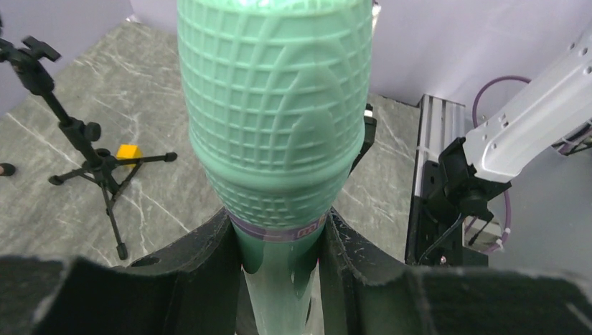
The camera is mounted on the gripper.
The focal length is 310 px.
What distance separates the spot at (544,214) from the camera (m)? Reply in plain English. The spot at (544,214) has a depth from the camera of 0.539 m.
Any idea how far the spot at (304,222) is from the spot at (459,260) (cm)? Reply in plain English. The distance from the spot at (304,222) to the spot at (459,260) is 46.2 cm.
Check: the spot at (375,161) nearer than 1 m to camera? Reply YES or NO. YES.
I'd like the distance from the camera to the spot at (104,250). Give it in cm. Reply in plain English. The spot at (104,250) has a depth from the camera of 42.1 cm.
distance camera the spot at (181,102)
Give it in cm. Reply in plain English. Seen from the camera, the spot at (181,102) lies at a depth of 59.2 cm.
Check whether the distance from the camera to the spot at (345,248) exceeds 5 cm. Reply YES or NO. YES.
